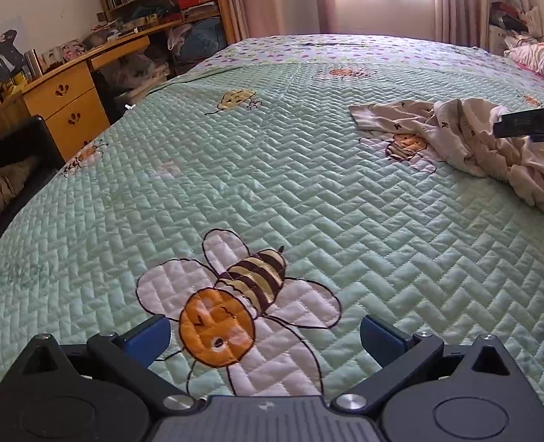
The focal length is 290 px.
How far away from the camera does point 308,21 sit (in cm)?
185.9

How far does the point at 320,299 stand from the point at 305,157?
0.207 meters

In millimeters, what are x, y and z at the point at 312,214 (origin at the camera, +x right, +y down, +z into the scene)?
(38, -6, 279)

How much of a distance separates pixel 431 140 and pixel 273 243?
258 millimetres

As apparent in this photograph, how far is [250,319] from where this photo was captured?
0.657 ft

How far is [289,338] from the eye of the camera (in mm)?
185

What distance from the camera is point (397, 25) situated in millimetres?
1789

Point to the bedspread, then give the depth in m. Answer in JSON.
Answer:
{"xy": [223, 164], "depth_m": 0.379}

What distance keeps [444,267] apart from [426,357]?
166mm

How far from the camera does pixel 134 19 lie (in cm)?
159.4

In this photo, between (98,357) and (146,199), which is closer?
(98,357)

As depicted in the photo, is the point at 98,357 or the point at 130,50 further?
the point at 130,50

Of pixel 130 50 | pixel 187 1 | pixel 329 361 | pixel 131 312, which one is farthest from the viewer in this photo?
pixel 187 1

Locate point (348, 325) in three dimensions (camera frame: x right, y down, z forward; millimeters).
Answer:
(52, 70, 187)

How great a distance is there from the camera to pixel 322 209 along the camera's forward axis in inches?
11.13

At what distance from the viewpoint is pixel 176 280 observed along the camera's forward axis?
0.237 metres

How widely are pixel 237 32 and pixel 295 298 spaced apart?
221.9 cm

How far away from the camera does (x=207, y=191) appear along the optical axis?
13.07 inches
